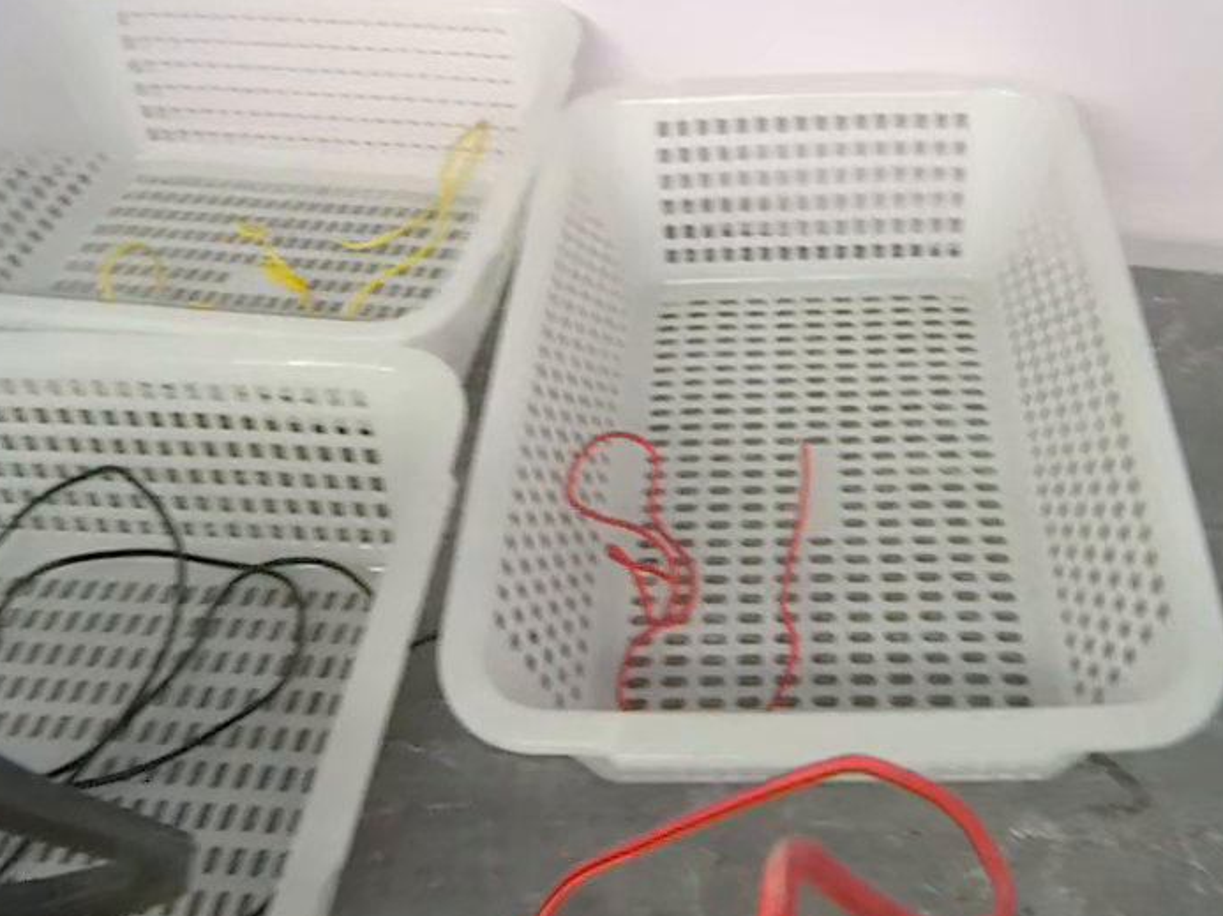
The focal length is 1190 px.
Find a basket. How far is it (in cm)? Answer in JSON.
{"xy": [825, 263], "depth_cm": 65.2}
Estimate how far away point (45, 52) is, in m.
0.707
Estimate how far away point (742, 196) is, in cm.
63.5
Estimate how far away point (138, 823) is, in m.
0.266
